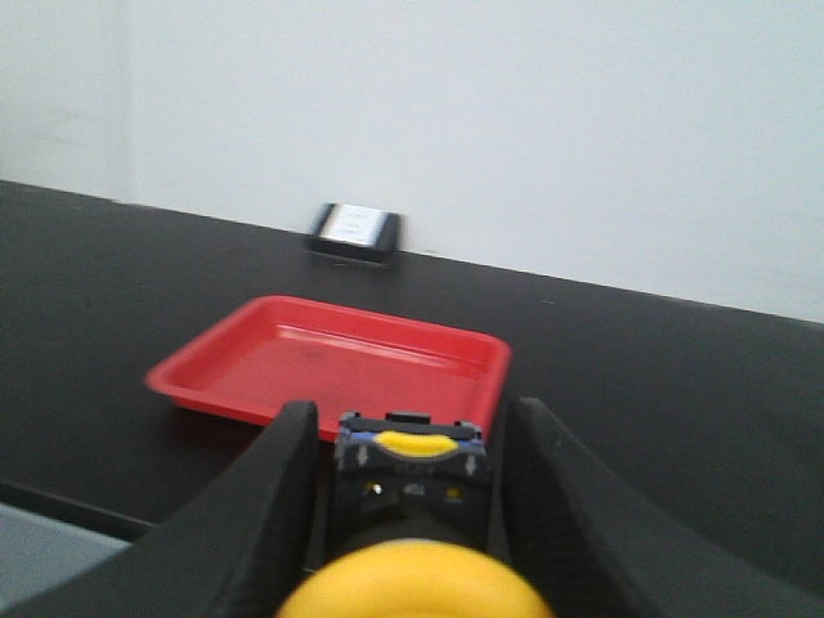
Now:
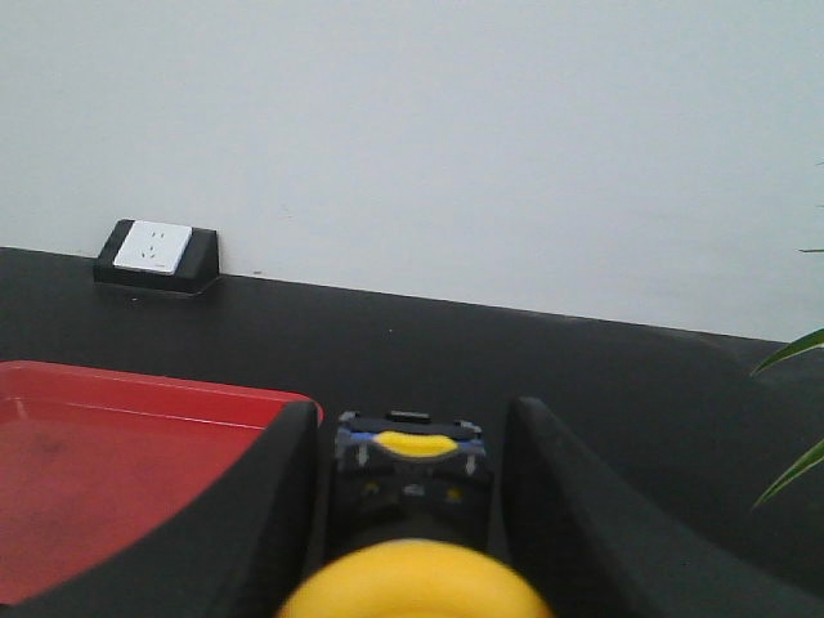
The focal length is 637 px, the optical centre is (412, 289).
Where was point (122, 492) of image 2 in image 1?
[368, 386]
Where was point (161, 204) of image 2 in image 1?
[357, 191]
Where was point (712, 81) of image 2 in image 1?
out of view
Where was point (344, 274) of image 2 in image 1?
[502, 256]
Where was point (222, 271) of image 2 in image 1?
[400, 248]
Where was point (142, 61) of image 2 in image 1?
[357, 76]
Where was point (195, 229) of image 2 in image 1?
[386, 212]
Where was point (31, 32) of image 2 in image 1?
[273, 52]
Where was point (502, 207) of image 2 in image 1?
[649, 203]
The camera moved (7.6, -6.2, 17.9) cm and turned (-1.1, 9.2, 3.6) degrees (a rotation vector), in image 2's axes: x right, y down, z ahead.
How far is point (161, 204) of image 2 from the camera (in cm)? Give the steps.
In image 1: (357, 191)
Lens distortion: small
With the camera's turn undone = (357, 191) rotated by (1.1, -9.2, -3.6) degrees = (245, 183)
Parallax in x = 245 - 161 = 84 px
Pixels from centre = 245 - 412 = -167 px
Depth = (focal length * move right - pixels from centre * move ahead) / parallax = (637 * 7.6 - (-167) * 17.9) / 84 = (4841.2 - (-2989.3)) / 84 = 7830.5 / 84 = 93.2 cm
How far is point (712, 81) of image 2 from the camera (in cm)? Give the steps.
In image 1: out of view, so can't triangulate
Depth by eye ≈ 80.4 cm
